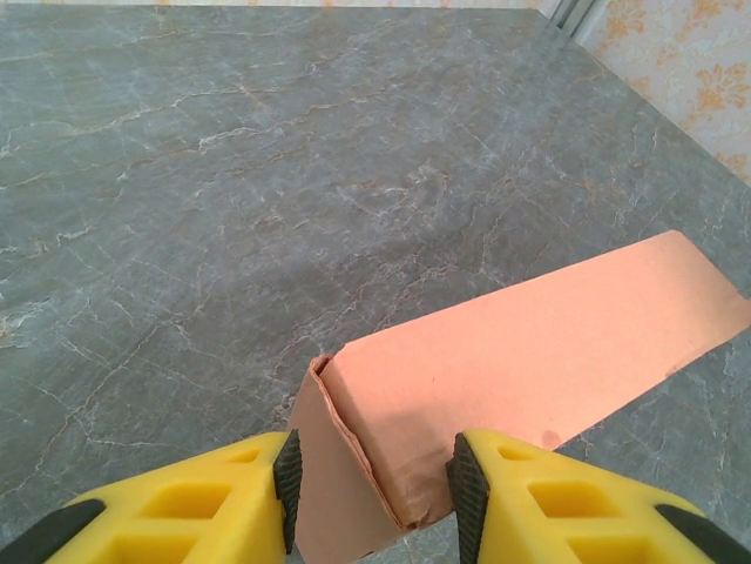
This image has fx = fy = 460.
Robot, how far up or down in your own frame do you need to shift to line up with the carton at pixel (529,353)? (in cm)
up: 0.4 centimetres
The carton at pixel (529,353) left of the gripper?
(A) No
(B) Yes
A
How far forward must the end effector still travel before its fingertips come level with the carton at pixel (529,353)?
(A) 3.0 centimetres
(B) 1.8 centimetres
A
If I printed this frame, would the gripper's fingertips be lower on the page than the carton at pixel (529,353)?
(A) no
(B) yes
B
